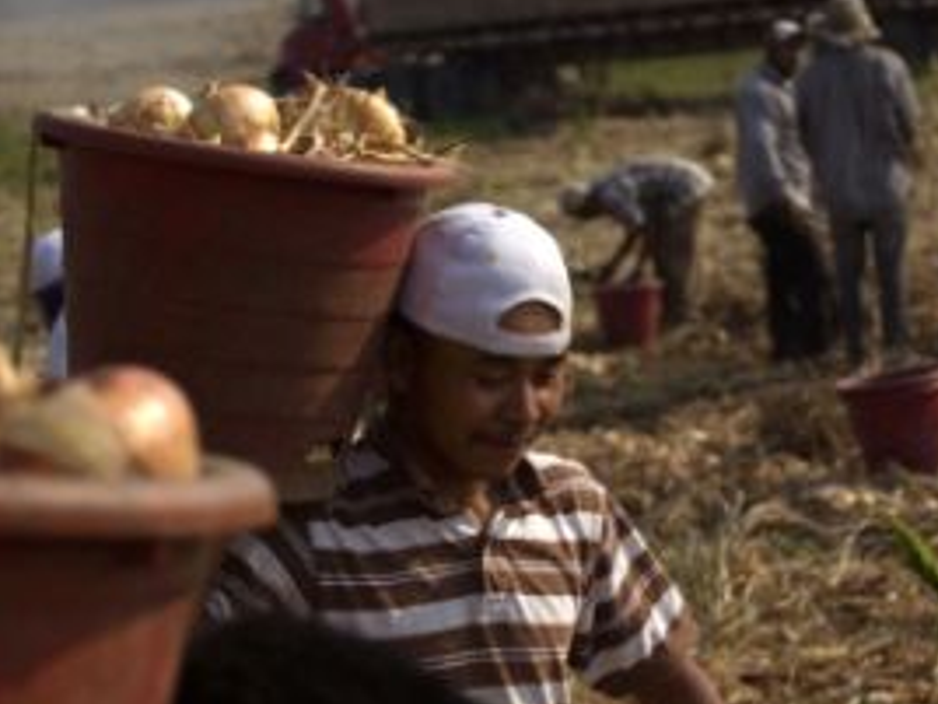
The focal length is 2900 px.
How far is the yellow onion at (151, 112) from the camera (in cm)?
289.6
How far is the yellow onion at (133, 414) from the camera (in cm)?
129.6
